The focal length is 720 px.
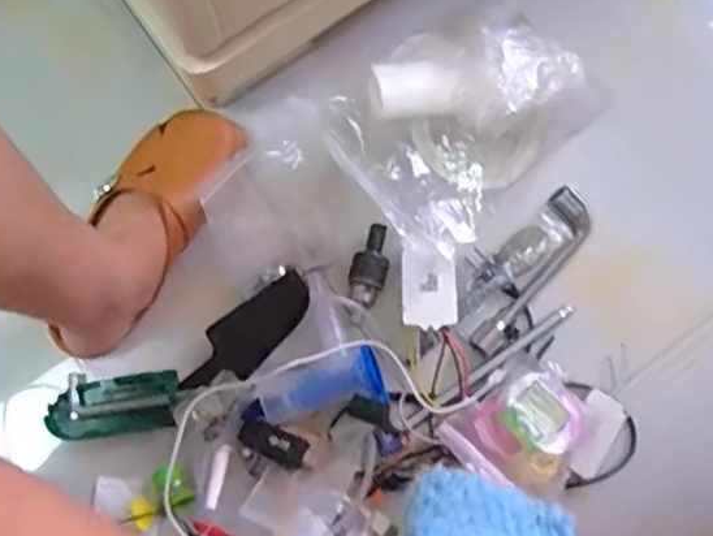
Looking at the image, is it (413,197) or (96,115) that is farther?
(96,115)

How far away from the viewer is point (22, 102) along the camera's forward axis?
0.893 metres

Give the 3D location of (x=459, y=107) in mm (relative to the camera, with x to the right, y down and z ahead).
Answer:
(89, -138, 621)

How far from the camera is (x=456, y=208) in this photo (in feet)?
2.006

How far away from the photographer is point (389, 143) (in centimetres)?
63.3

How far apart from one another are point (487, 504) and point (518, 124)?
44.6 cm

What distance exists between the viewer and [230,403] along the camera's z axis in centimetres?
60.3

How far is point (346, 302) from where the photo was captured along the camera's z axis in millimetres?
634

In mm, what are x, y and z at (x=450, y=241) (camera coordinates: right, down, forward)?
(79, -22, 606)

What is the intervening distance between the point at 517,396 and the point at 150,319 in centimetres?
32.0

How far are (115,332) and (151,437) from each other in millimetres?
98

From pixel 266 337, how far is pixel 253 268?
63 mm

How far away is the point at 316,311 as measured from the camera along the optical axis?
627mm

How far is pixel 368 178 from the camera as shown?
607 mm

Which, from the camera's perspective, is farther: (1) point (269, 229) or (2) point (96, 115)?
(2) point (96, 115)

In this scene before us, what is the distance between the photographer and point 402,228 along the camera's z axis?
597 millimetres

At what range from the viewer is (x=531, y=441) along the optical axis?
553 mm

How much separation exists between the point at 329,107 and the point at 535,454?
325mm

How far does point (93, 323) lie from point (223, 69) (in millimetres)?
241

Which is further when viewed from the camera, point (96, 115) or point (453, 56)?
point (96, 115)

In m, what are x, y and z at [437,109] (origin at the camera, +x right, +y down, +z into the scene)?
(0.070, -0.136, 0.624)
